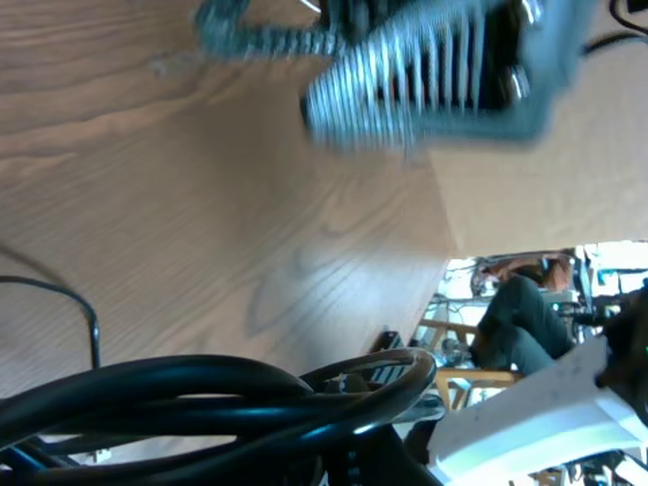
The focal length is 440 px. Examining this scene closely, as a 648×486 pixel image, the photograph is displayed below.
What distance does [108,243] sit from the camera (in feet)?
1.090

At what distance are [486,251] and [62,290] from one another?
0.809 m

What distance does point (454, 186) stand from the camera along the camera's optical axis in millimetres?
882

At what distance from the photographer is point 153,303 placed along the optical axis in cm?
35.7

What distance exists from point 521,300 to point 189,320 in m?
1.694

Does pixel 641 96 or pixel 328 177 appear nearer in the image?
pixel 328 177

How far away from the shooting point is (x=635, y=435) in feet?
0.892

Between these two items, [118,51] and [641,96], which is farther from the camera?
[641,96]

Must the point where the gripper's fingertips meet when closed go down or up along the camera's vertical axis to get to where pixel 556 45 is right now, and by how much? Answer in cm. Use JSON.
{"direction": "up", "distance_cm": 9.0}

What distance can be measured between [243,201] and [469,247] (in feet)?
2.038

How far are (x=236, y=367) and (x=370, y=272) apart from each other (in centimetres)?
55.5

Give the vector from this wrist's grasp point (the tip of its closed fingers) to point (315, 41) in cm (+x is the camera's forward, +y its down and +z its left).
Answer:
(9.9, -12.3, 0.2)

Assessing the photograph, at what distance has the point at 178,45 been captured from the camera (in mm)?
403

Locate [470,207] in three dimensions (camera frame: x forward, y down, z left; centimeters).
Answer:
(88.8, -7.2, -29.6)

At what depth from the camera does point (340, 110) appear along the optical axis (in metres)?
0.122

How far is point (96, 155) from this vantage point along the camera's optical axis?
33.1 centimetres

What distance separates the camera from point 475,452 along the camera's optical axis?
36.1cm

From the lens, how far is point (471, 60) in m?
0.126

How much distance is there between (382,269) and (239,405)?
59.4cm

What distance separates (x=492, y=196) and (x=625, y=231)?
234 millimetres

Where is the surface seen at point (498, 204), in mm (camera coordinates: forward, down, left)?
(857, -75, -341)

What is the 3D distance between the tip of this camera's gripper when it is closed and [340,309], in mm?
484

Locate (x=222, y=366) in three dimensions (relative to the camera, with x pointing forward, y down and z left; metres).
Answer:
(0.095, 0.027, 0.022)

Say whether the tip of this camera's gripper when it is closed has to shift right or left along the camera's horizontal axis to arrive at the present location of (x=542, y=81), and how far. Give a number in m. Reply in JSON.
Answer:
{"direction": "right", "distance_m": 0.067}

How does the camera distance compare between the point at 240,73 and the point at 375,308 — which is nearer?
the point at 240,73

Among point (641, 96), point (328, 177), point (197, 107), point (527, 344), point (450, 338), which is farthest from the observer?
point (450, 338)

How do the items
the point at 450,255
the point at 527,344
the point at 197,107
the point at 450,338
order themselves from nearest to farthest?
the point at 197,107 < the point at 450,255 < the point at 527,344 < the point at 450,338
